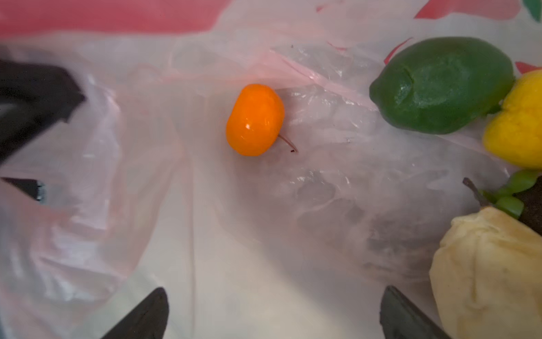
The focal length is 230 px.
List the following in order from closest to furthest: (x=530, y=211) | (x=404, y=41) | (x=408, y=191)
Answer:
(x=530, y=211) < (x=408, y=191) < (x=404, y=41)

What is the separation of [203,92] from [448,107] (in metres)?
0.240

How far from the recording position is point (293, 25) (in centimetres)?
26.0

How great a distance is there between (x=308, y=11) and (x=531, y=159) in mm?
234

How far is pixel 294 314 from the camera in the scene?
0.658 ft

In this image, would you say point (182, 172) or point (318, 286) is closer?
point (318, 286)

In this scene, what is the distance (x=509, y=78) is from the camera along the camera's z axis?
149 mm

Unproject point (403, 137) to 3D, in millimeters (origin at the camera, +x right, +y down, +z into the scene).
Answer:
(119, -27, 205)

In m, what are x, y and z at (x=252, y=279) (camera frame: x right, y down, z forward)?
(-0.017, 0.096, 0.217)

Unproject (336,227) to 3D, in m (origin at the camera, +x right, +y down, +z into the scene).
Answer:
(0.059, 0.049, 0.205)

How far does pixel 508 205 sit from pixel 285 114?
0.603 feet

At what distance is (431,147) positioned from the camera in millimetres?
197

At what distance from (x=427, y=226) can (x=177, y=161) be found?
25.3 cm

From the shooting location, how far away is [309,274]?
0.204m

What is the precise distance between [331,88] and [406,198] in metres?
0.120

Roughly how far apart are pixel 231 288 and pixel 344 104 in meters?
0.199

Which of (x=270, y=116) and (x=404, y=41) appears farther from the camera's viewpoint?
(x=404, y=41)

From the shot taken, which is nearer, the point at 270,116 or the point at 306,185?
the point at 270,116

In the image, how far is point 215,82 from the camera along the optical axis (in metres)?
0.274

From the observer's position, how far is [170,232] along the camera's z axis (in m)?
0.250

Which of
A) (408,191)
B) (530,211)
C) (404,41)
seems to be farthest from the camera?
(404,41)

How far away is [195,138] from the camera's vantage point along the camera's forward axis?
26.6 cm

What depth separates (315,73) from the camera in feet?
0.790
